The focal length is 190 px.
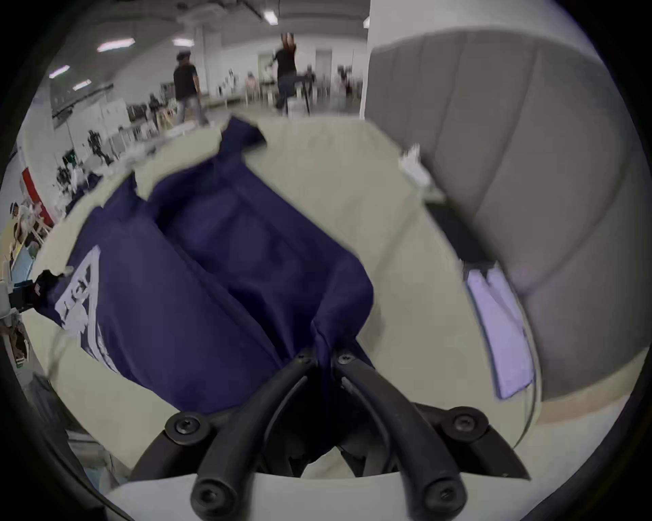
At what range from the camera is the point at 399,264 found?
0.678 ft

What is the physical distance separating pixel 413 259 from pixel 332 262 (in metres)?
0.100

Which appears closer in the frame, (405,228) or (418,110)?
(405,228)

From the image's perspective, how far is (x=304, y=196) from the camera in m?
0.274

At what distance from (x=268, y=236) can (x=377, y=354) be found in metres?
0.159

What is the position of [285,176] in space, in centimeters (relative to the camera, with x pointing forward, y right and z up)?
(30.9, -7.0, 14.5)

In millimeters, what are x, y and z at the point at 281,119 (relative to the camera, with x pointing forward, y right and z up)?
(579, -165, 522)

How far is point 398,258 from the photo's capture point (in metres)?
0.212

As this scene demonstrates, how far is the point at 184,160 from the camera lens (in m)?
0.377

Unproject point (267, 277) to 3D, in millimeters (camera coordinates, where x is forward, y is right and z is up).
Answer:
(171, -54, -15)

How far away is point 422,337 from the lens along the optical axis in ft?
0.515

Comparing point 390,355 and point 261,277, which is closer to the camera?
point 390,355

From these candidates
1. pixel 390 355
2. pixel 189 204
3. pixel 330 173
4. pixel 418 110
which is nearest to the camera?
pixel 390 355

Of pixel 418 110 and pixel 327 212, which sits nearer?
pixel 327 212

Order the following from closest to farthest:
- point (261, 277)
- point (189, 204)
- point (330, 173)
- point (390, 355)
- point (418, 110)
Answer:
point (390, 355), point (261, 277), point (189, 204), point (330, 173), point (418, 110)

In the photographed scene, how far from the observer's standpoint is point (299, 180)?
303 mm

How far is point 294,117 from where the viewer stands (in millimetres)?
599

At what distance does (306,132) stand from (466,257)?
0.511 m

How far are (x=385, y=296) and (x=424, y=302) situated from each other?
0.043 meters

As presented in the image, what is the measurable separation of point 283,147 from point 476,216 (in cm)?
42.3

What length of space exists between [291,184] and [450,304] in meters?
0.282

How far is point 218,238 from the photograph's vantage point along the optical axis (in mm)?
200

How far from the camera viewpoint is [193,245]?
0.194 meters
